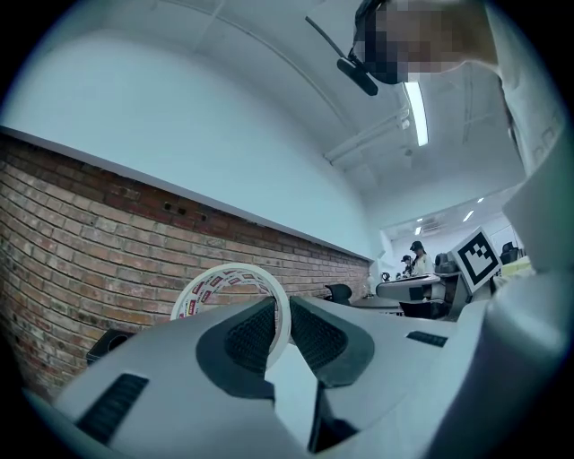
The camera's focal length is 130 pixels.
> what's the real distance the point at x=301, y=202 to the point at x=247, y=232
(in m) Round it.
0.5
> Camera-wise, the point at x=247, y=232 or the point at x=297, y=203, which is closer?
point at x=247, y=232
> How far off is the point at x=312, y=115 from whoever took this picture in m? Round it.
1.7
> Given the point at x=301, y=202 and the point at x=382, y=219, return the one closer to the camera.
point at x=301, y=202
